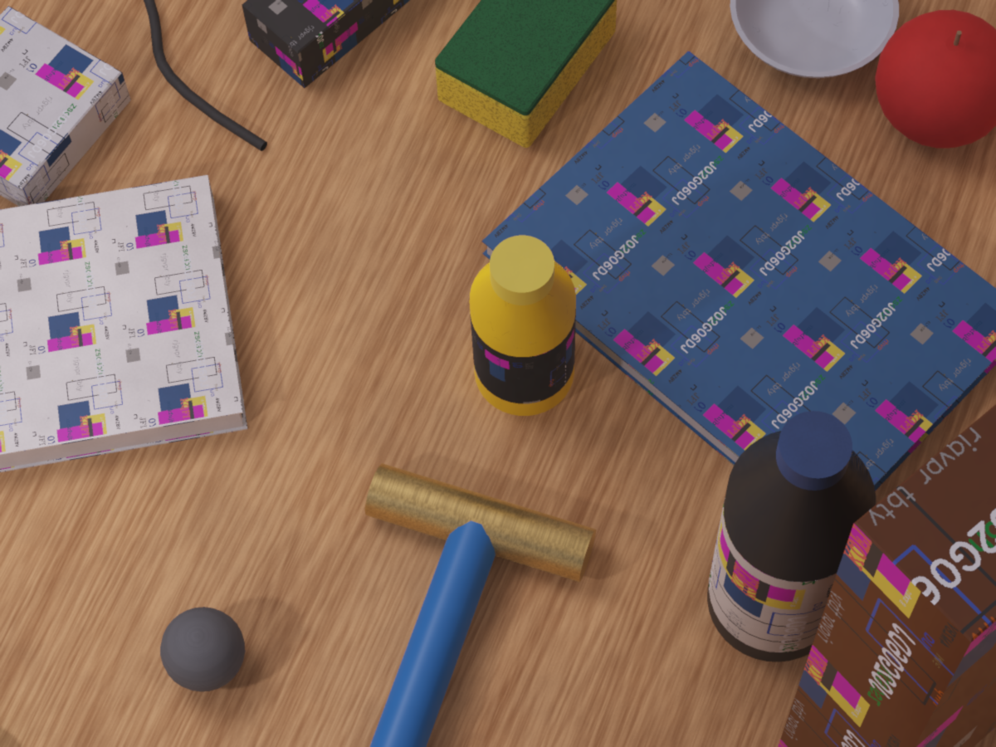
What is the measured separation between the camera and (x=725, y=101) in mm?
1186

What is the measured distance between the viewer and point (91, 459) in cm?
112.1

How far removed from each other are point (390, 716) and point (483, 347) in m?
0.181

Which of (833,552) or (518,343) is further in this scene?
(518,343)

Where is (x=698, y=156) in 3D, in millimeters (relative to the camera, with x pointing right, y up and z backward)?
(105, 114, -1172)

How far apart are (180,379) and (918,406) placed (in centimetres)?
36.8

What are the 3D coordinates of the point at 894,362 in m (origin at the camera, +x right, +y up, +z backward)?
(0.199, 0.006, -1.119)

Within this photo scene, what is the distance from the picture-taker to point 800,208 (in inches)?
45.57

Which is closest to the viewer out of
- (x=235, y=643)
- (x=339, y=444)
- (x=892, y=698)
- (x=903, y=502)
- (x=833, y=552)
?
(x=903, y=502)

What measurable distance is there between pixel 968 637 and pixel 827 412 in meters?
0.359

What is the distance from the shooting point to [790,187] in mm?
1163

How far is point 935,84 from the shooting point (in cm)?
113.4

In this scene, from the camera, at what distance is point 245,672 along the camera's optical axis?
3.518ft

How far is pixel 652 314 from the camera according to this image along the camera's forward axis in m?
1.133

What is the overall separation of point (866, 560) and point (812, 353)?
0.344 m

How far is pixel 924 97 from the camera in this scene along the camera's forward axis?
113.8cm

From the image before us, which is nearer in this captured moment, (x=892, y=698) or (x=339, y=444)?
(x=892, y=698)
